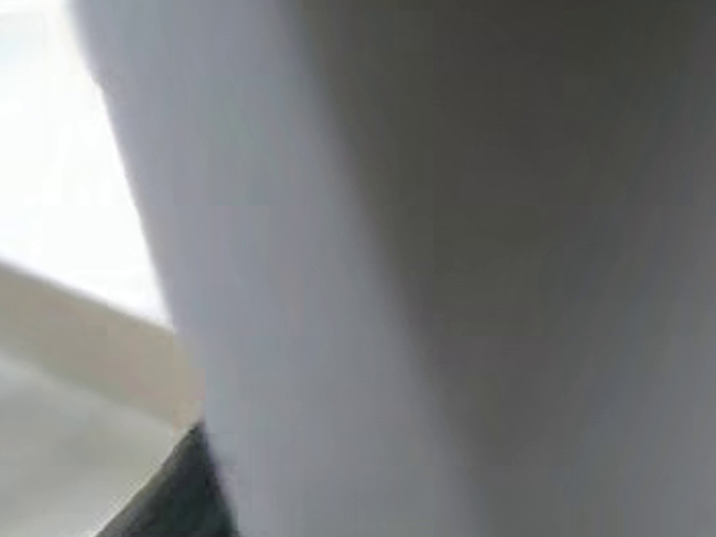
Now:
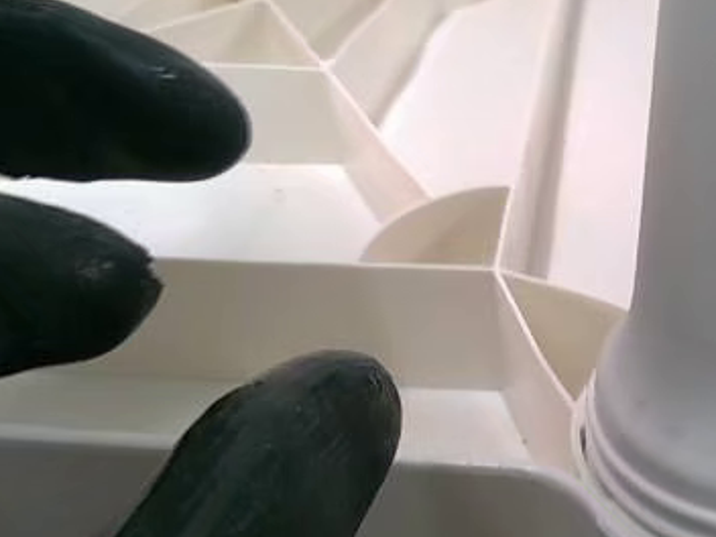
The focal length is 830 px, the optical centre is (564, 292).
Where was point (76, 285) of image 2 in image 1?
out of view
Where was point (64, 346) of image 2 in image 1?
out of view
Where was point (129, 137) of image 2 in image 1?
out of view
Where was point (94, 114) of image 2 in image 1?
out of view
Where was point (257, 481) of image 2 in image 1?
on the gripper
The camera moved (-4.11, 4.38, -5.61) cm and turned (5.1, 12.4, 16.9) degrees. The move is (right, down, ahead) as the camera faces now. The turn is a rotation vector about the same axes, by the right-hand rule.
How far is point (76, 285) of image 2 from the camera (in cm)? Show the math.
In image 1: out of view, so can't triangulate
Depth ≈ 9.3 cm
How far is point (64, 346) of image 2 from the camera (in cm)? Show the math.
In image 1: out of view, so can't triangulate
Depth ≈ 9.7 cm
